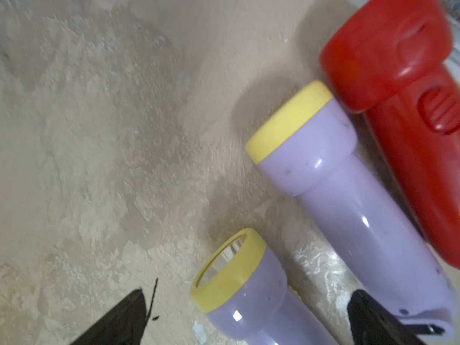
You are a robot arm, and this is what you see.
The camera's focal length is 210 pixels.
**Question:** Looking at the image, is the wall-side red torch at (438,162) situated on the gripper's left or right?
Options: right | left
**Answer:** right

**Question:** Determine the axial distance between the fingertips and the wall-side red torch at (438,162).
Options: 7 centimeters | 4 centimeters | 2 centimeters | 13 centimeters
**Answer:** 2 centimeters

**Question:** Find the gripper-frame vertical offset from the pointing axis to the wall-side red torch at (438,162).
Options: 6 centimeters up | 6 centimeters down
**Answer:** 6 centimeters up

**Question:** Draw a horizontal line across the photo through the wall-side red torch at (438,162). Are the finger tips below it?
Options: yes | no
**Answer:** yes

